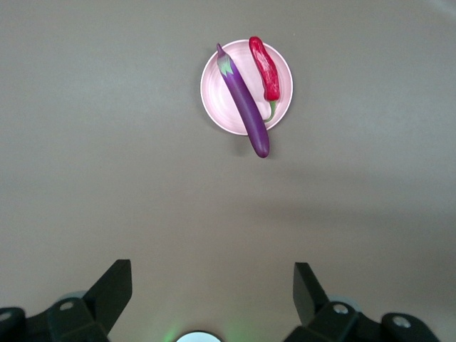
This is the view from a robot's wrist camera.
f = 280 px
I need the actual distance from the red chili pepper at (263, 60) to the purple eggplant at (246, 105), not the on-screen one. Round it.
Roughly 0.09 m
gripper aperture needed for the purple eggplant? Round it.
Roughly 0.04 m
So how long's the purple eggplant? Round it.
Roughly 0.25 m
